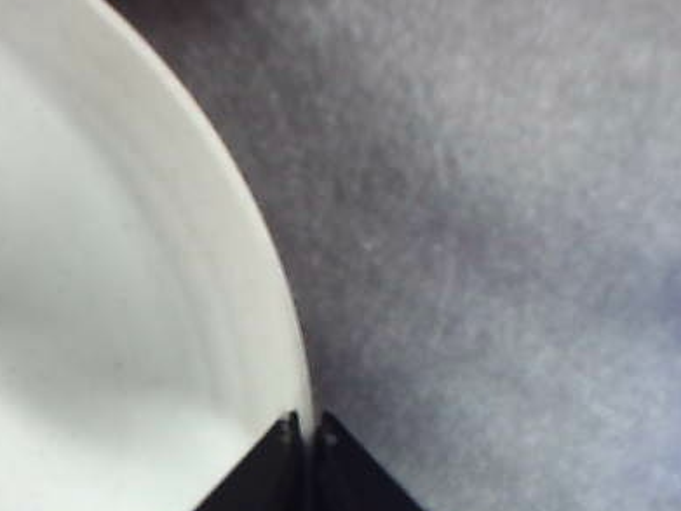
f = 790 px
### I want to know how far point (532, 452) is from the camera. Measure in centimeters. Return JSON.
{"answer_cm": 15.1}

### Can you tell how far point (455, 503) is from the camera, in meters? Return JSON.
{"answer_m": 0.153}

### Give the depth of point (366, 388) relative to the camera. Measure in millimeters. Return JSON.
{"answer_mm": 152}

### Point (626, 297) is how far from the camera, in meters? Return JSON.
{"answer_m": 0.146}

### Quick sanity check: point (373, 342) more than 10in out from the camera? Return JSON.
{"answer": false}

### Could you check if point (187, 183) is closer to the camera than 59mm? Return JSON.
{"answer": false}

